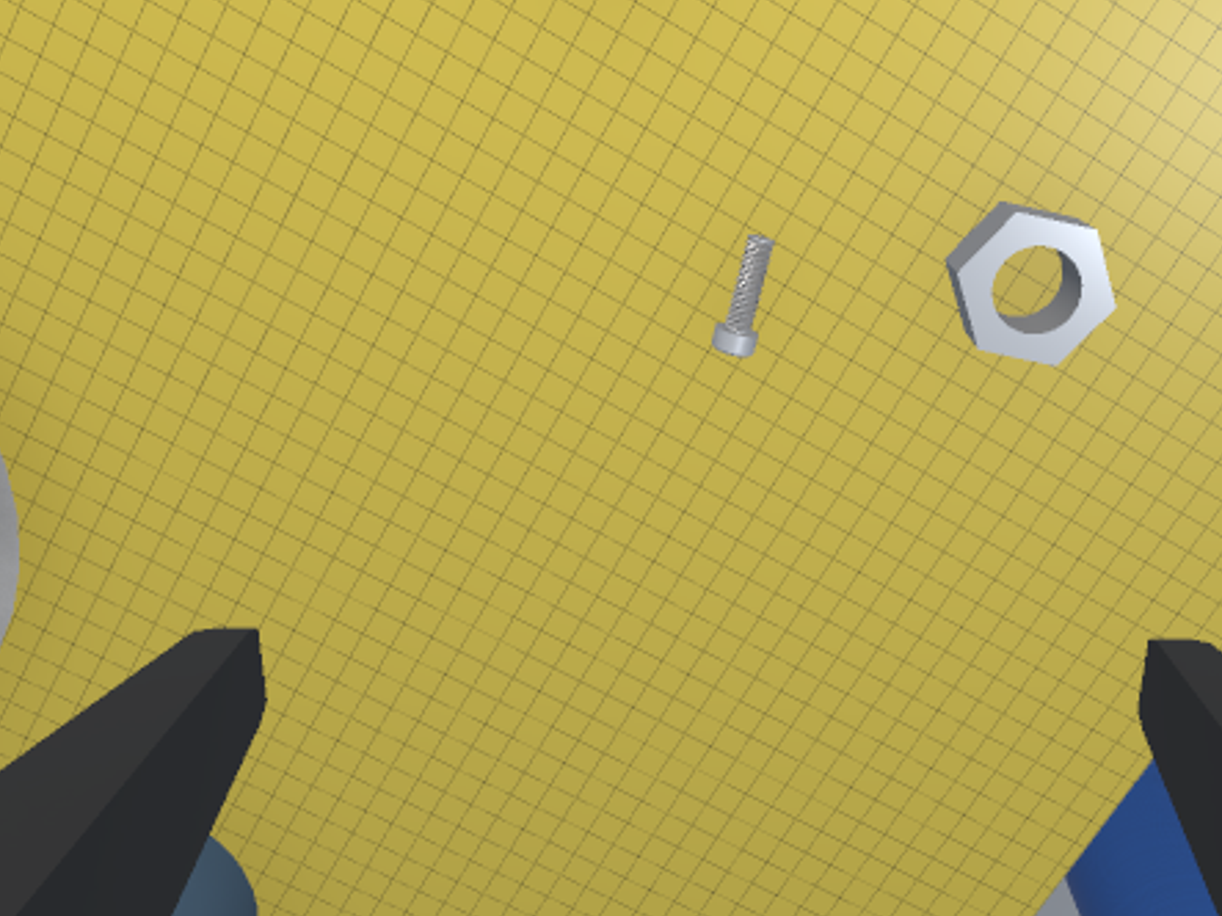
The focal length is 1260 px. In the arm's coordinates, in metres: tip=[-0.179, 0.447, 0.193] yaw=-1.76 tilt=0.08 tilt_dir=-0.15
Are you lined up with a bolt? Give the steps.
Bolt: at (746, 299)
Where the gripper would land: (719, 196)
Error right in the image ~ 0.007 m
Error up in the image ~ -0.026 m
Image right, in the arm's axes = (cos(yaw), sin(yaw)) = (cos(-1.76), sin(-1.76)) = (-0.188, -0.982)
Image up, in the arm's axes = (-sin(yaw), cos(yaw)) = (0.982, -0.188)
Move = error right * image right + error up * image up = 0.007 * (-0.188, -0.982) + (-0.026) * (0.982, -0.188) = (-0.027, -0.002) m
Target = tip + move = (-0.179, 0.447) + (-0.027, -0.002) = (-0.206, 0.445) m
Length of the move = sqrt((-0.027)**2 + (-0.002)**2) = 0.027 m
Lined up (within 0.02 m)? 0.027 >= 0.02, so no
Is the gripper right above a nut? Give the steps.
Nut: at (1068, 302)
Where the gripper would land: (719, 196)
Error right in the image ~ 0.096 m
Error up in the image ~ -0.024 m
Image right, in the arm's axes = (cos(yaw), sin(yaw)) = (cos(-1.76), sin(-1.76)) = (-0.188, -0.982)
Image up, in the arm's axes = (-sin(yaw), cos(yaw)) = (0.982, -0.188)
Move = error right * image right + error up * image up = 0.096 * (-0.188, -0.982) + (-0.024) * (0.982, -0.188) = (-0.042, -0.090) m
Target = tip + move = (-0.179, 0.447) + (-0.042, -0.090) = (-0.221, 0.357) m
Length of the move = sqrt((-0.042)**2 + (-0.090)**2) = 0.099 m
Lined up (within 0.02 m)? 0.099 >= 0.02, so no
